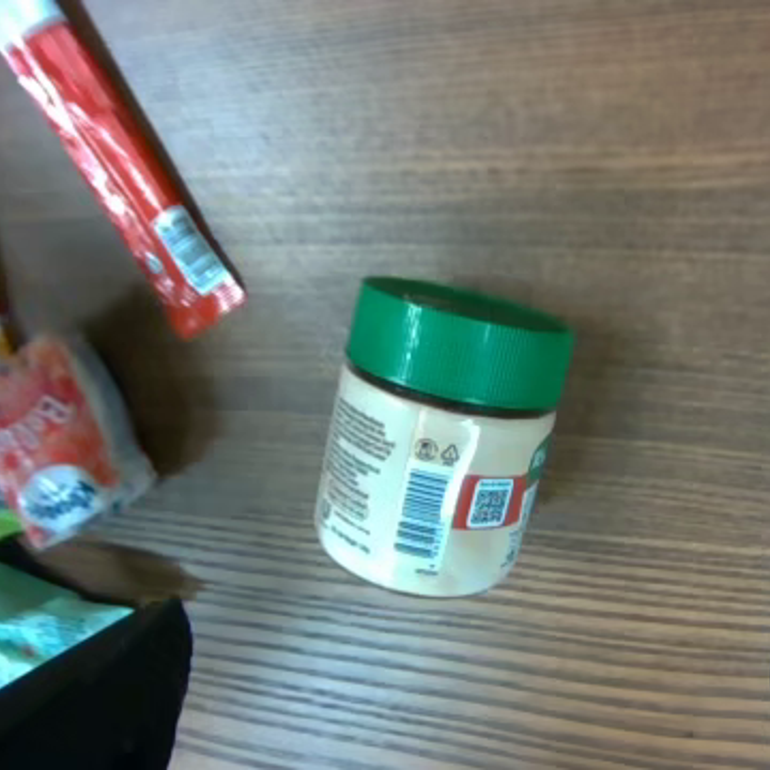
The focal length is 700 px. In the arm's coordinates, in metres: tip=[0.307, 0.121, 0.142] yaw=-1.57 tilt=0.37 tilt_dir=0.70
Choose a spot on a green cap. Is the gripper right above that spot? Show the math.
Green cap: at (448, 341)
Going straight down, the gripper lands at: (591, 421)
Offset right in the picture ≈ -0.031 m
Offset up in the picture ≈ 0.033 m
Picture right, in the arm's axes = (cos(yaw), sin(yaw)) = (cos(-1.57), sin(-1.57)) = (0.001, -1.000)
Picture up, in the arm's axes = (-sin(yaw), cos(yaw)) = (1.000, 0.001)
Move = offset right × picture right + offset up × picture up = -0.031 × (0.001, -1.000) + 0.033 × (1.000, 0.001) = (0.033, 0.031) m
New position = tip + move = (0.307, 0.121) + (0.033, 0.031) = (0.340, 0.152) m
Length of the move = √(0.033² + 0.031²) = 0.045 m
Lined up (within 0.02 m)? 0.045 ≥ 0.02, so no
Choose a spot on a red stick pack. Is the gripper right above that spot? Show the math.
Red stick pack: at (63, 78)
Going straight down, the gripper lands at: (591, 421)
Offset right in the picture ≈ -0.200 m
Offset up in the picture ≈ 0.124 m
Picture right, in the arm's axes = (cos(yaw), sin(yaw)) = (cos(-1.57), sin(-1.57)) = (0.001, -1.000)
Picture up, in the arm's axes = (-sin(yaw), cos(yaw)) = (1.000, 0.001)
Move = offset right × picture right + offset up × picture up = -0.200 × (0.001, -1.000) + 0.124 × (1.000, 0.001) = (0.124, 0.200) m
New position = tip + move = (0.307, 0.121) + (0.124, 0.200) = (0.431, 0.321) m
Length of the move = √(0.124² + 0.200²) = 0.235 m
Lined up (within 0.02 m)? 0.235 ≥ 0.02, so no
